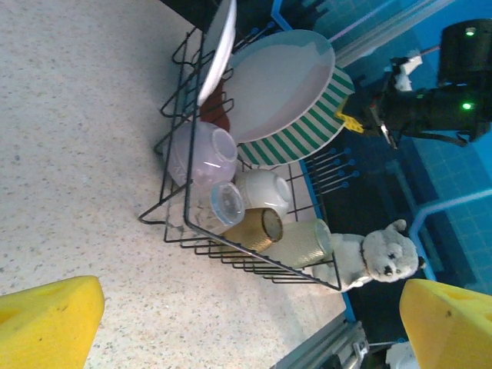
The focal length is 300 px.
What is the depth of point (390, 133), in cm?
44.3
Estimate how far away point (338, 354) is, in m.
0.645
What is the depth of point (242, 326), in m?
0.443
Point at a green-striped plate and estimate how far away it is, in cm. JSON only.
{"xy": [307, 131], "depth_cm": 51.1}
